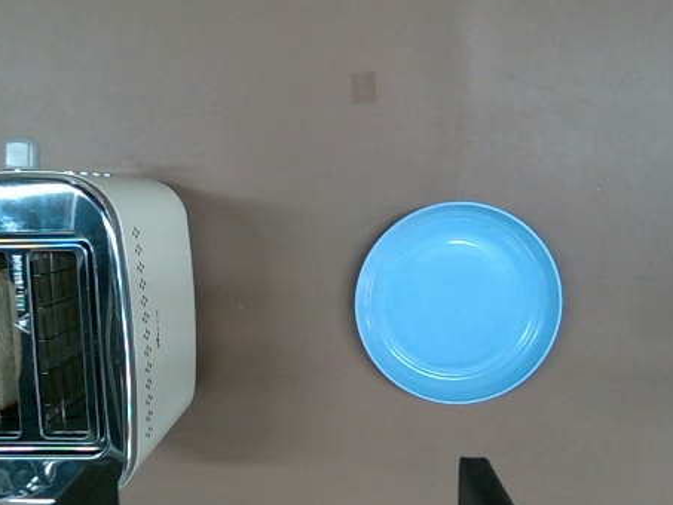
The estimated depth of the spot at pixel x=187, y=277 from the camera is 54.8 cm.
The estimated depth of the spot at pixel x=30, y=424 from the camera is 42.0 cm.
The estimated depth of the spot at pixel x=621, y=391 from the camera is 58.0 cm.
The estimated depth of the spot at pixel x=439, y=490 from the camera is 59.8 cm.
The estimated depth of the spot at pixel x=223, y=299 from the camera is 58.5 cm.
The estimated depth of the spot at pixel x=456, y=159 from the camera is 56.3 cm.
